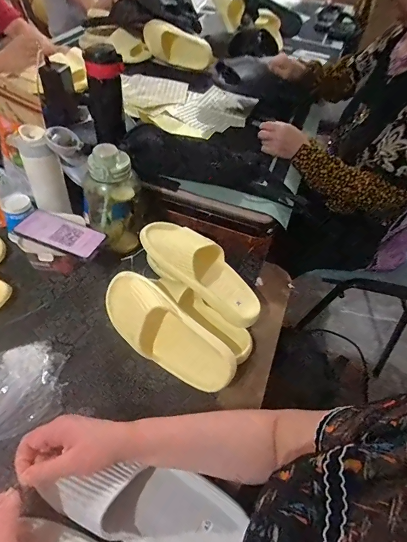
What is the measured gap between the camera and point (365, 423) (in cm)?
29.7

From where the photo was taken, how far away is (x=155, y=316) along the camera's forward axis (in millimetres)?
504

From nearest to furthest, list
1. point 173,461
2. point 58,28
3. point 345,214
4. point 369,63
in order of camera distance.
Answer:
point 173,461 < point 345,214 < point 369,63 < point 58,28

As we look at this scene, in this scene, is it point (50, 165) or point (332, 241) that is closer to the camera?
point (50, 165)

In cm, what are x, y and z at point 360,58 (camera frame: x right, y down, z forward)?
(45.3, -61.4, 98.6)

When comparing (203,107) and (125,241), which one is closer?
(125,241)

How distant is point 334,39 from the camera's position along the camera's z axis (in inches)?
58.93

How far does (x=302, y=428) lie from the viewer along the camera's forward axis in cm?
42.9

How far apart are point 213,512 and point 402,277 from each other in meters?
0.833

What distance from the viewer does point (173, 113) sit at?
91.7 centimetres

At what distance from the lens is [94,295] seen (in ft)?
2.083

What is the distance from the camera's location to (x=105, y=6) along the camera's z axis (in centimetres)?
131.5

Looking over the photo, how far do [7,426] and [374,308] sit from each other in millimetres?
1495

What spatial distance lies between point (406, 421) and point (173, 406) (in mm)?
363

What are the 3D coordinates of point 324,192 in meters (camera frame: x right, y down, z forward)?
(0.289, -0.189, 0.815)

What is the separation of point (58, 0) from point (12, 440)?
183.1 centimetres

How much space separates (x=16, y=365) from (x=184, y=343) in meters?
0.254

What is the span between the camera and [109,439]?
0.405 metres

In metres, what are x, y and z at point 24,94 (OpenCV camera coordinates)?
(-0.328, -0.323, 0.625)

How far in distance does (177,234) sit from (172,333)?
17.7 centimetres

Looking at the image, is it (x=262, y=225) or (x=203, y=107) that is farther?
(x=203, y=107)

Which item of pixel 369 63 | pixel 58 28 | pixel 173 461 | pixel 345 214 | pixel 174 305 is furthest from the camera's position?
pixel 58 28

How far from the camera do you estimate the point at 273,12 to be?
1.310 meters
